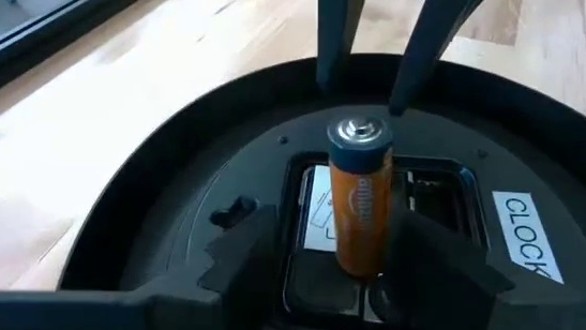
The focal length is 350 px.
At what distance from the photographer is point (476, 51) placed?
23.2 cm

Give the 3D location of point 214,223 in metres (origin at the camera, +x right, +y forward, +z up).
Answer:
(-0.027, 0.119, -0.020)

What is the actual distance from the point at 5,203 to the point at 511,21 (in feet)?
1.132

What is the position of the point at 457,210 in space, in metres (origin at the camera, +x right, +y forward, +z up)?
(0.055, 0.114, -0.015)

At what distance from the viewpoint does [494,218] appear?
0.358 ft

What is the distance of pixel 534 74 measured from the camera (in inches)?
8.36

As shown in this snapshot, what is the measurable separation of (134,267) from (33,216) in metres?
0.079

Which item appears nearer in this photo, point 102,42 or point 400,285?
point 400,285

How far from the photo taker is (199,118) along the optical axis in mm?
171

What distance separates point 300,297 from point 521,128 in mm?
129

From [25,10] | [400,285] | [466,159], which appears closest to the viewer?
[400,285]

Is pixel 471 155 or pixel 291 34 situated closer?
pixel 471 155

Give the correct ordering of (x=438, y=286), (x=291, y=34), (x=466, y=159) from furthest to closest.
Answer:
(x=291, y=34)
(x=466, y=159)
(x=438, y=286)

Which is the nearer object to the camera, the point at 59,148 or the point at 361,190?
the point at 361,190

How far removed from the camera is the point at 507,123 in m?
0.159

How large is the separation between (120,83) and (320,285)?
21.1 centimetres

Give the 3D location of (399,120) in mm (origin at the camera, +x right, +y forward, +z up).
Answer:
(45, 145, 19)

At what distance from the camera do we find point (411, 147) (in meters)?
0.133

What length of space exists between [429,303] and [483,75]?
0.400 ft

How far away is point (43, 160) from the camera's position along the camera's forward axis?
7.87 inches

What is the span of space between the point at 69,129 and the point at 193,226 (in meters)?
0.147

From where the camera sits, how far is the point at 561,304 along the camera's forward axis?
1.74 inches

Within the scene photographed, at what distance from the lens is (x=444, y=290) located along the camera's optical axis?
0.242 ft
